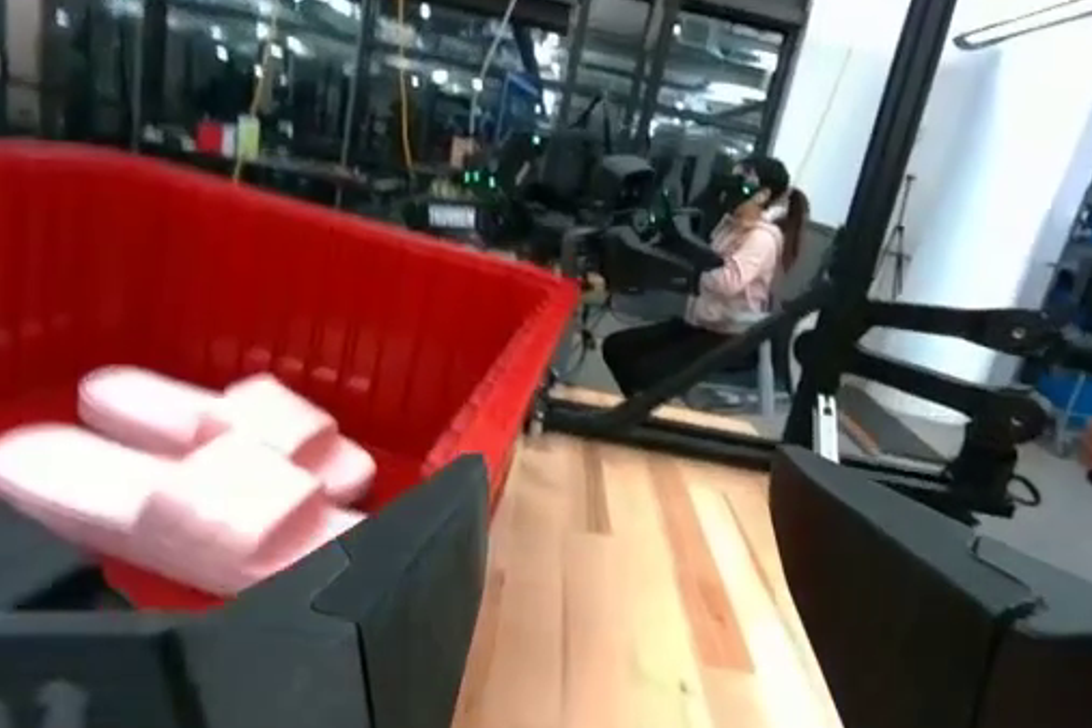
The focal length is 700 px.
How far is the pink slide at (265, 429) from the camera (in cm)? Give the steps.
Real span ~ 24.3 cm
Edges: (84, 379), (371, 458)
Apparent span = sqrt((371 - 84)**2 + (458 - 379)**2) = 298 px
Depth = focal length * real span / apparent span = 700 * 24.3 / 298 = 57.1 cm
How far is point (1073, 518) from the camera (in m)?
3.836
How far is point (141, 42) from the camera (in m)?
4.535
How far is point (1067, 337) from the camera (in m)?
0.757
